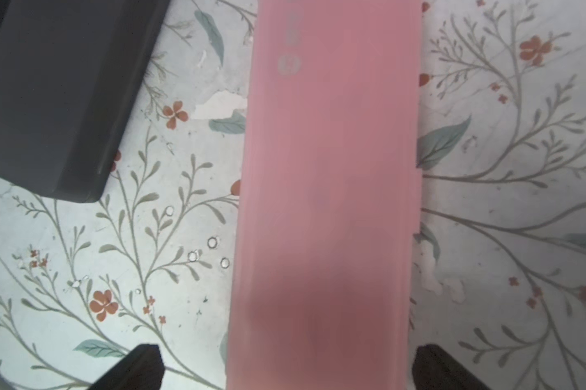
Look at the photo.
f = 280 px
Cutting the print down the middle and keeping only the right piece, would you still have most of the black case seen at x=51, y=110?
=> No.
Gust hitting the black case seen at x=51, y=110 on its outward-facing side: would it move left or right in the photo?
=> Right.
